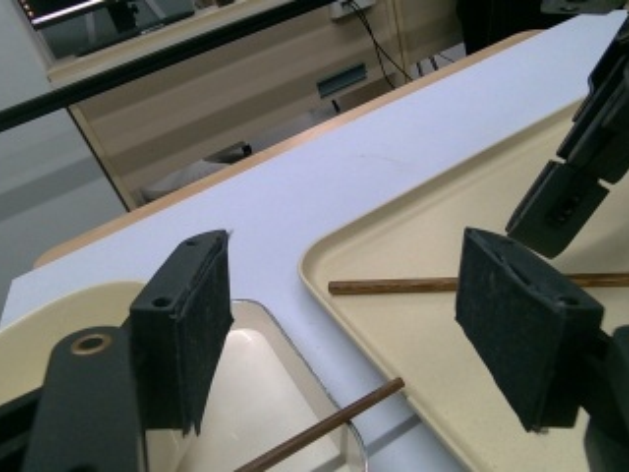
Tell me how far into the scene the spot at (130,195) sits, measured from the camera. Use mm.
1419 mm
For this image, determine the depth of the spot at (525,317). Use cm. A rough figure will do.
8 cm
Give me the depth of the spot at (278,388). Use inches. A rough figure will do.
8 in
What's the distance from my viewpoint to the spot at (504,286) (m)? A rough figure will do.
0.08 m
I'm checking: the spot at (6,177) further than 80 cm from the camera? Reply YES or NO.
YES
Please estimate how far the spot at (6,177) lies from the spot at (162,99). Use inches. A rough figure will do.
20 in
